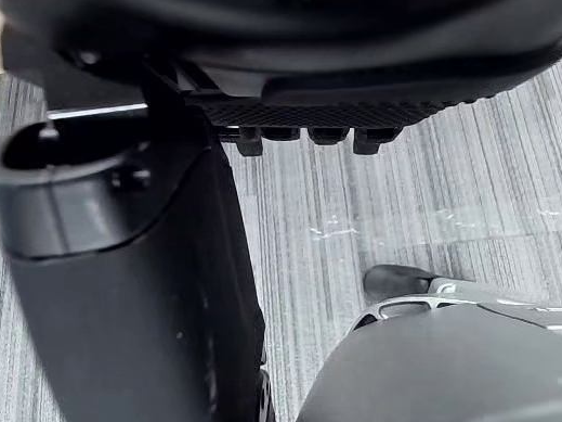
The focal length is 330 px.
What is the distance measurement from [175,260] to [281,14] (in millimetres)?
41

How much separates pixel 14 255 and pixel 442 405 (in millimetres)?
114

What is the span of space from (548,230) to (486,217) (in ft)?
0.29

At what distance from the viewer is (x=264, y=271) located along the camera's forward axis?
62.0cm

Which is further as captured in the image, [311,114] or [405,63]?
[311,114]

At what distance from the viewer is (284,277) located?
608mm

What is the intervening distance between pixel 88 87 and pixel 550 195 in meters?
0.67

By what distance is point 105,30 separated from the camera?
0.134 feet

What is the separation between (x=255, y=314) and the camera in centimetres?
10.6

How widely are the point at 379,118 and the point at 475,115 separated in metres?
0.60

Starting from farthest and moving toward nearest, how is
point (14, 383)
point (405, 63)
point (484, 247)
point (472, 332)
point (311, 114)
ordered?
point (14, 383)
point (484, 247)
point (472, 332)
point (311, 114)
point (405, 63)

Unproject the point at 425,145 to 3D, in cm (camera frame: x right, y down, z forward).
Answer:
(25.8, -11.6, 59.0)

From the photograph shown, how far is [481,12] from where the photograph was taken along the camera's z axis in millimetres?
47

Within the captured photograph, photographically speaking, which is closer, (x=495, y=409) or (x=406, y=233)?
(x=495, y=409)

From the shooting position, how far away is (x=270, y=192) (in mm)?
650

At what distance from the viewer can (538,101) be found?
0.56 metres

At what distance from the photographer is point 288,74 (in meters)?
0.06

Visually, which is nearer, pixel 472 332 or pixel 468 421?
pixel 468 421

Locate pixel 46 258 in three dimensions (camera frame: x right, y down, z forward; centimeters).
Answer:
(-3.0, 0.6, 4.2)

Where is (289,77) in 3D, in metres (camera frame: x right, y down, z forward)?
(0.002, -0.026, 0.065)

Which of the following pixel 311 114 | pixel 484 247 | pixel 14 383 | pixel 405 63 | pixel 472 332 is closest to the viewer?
pixel 405 63

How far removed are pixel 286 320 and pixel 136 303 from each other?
0.58 m

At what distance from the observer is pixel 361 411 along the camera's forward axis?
0.343ft
